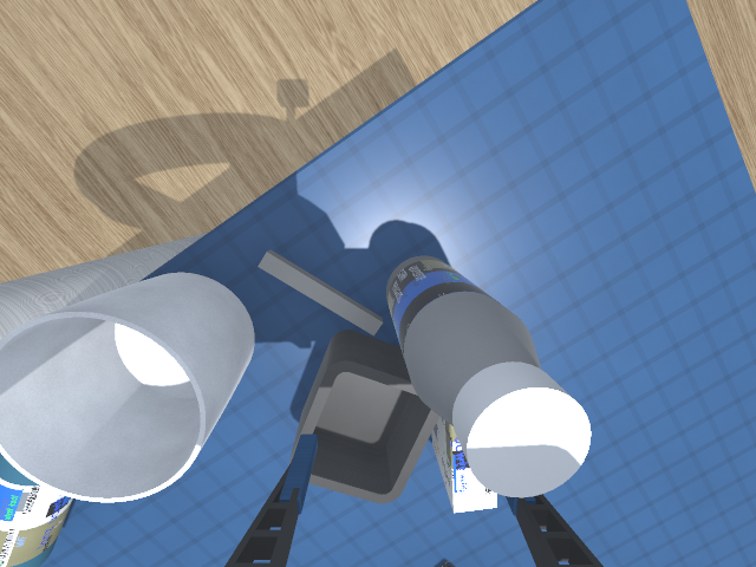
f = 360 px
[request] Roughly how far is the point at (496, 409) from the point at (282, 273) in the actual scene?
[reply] about 15.0 centimetres
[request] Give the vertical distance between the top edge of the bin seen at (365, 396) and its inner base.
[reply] about 3.8 centimetres
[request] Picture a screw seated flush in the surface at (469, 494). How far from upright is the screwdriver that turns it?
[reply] about 0°
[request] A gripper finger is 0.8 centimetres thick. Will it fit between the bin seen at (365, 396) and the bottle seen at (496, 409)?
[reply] yes
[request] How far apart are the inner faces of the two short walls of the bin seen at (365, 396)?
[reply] about 6.4 centimetres
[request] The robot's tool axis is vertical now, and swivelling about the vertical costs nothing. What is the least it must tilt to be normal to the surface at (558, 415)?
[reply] about 0°
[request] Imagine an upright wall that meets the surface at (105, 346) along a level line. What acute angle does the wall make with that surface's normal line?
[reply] about 88°
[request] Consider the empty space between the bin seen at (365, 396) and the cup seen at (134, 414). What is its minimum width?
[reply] about 4.0 centimetres
